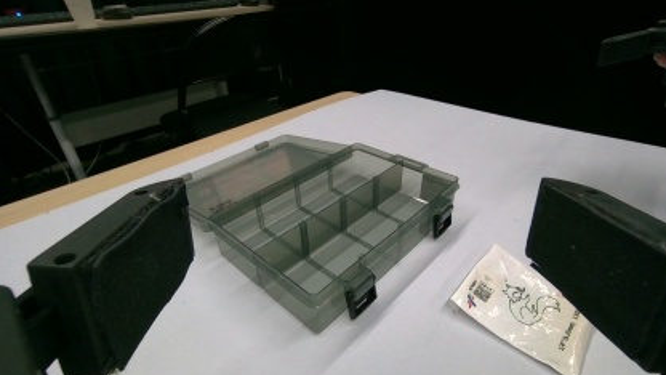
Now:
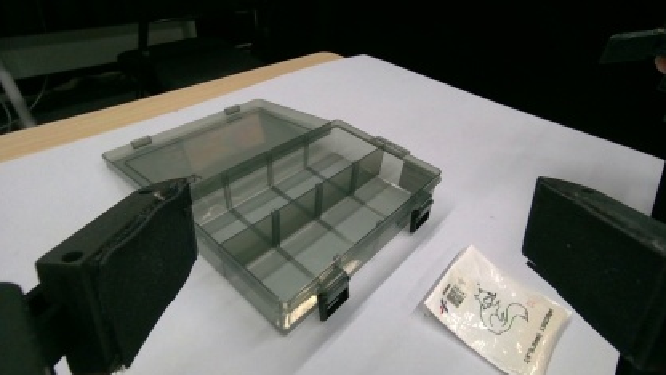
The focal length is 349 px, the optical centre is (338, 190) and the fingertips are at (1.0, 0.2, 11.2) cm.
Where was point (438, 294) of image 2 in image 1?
[465, 290]
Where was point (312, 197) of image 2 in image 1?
[338, 213]
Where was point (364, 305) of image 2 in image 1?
[392, 305]
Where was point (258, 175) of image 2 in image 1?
[287, 197]
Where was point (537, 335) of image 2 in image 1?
[570, 324]
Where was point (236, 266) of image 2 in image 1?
[272, 272]
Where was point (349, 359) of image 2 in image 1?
[381, 354]
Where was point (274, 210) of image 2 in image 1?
[301, 222]
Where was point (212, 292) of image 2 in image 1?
[248, 299]
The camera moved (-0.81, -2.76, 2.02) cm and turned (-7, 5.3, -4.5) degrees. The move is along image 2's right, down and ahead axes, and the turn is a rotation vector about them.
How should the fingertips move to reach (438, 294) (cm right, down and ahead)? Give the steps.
In image 1: (465, 290)
Lens distortion: small
Without the rotation = (465, 290) rotated by (7, -5.3, 4.5) degrees = (421, 251)
Parallax in y = 251 − 294 = -43 px
Pixels from centre = 251 − 190 = 61 px
Depth = (focal length × move down − pixels from centre × move ahead) ÷ parallax = (349 × (-2.76) − 61 × 2.02) ÷ (-43) = (-963.24 − 123.22) ÷ (-43) = -1086.46 ÷ (-43) = 25.3 cm
Right of the camera = (x − centre x) × depth ÷ focal length = (438 − 338) × 25.3 ÷ 349 = 7.2 cm
Down from the camera = (y − centre y) × depth ÷ focal length = (294 − 190) × 25.3 ÷ 349 = 7.5 cm
Offset = (right, down, depth) − fingertips = (7.2, 7.5, 25.3) − (1.0, 0.2, 11.2) = (6.2, 7.3, 14.1) cm
If I closed now, would that point be between the fingertips? no
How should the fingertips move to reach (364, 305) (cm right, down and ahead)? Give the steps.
In image 1: (392, 305)
Lens distortion: small
Without the rotation = (392, 305) rotated by (7, -5.3, 4.5) degrees = (351, 261)
Parallax in y = 261 − 305 = -44 px
Pixels from centre = 261 − 190 = 71 px
Depth = (focal length × move down − pixels from centre × move ahead) ÷ parallax = (349 × (-2.76) − 71 × 2.02) ÷ (-44) = (-963.24 − 143.42) ÷ (-44) = -1106.66 ÷ (-44) = 25.2 cm
Right of the camera = (x − centre x) × depth ÷ focal length = (364 − 338) × 25.2 ÷ 349 = 1.9 cm
Down from the camera = (y − centre y) × depth ÷ focal length = (305 − 190) × 25.2 ÷ 349 = 8.3 cm
Offset = (right, down, depth) − fingertips = (1.9, 8.3, 25.2) − (1.0, 0.2, 11.2) = (0.9, 8.1, 14.0) cm
If I closed now, would that point be between the fingertips? no
